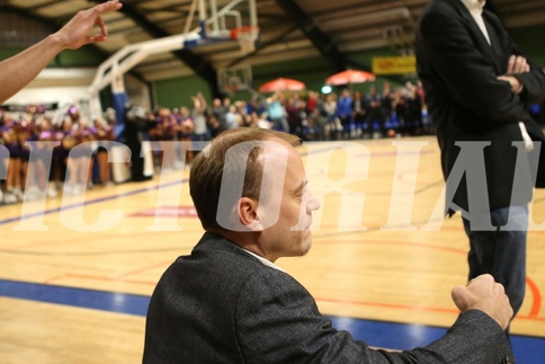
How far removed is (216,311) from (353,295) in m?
3.76

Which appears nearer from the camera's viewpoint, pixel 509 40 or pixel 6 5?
pixel 509 40

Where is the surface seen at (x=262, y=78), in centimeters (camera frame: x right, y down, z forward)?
(-48, -513, 3039)

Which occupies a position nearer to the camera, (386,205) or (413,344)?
(413,344)

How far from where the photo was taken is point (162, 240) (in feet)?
25.6

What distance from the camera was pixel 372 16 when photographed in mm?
24809

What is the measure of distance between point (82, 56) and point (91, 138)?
1575cm

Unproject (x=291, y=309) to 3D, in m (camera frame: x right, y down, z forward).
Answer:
(0.04, 0.25, 1.18)

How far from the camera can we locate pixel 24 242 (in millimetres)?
8575

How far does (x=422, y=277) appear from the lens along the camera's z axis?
5.11 metres

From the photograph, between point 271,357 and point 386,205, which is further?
point 386,205

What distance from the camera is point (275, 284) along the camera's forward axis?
1193 mm

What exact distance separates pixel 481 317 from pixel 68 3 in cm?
2666

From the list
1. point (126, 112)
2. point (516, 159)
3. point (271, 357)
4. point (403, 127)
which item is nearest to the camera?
point (271, 357)

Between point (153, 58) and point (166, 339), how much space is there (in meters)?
31.2

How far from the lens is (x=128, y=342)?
14.0 feet

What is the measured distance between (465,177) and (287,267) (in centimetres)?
334

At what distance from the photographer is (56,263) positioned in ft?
23.1

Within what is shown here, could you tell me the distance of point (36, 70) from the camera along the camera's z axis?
5.56ft

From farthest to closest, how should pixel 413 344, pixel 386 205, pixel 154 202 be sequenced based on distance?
pixel 154 202 → pixel 386 205 → pixel 413 344

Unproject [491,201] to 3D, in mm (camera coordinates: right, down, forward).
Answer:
(905, 80, 2556)

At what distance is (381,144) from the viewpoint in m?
18.5

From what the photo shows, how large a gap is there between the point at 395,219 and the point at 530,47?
1957 cm
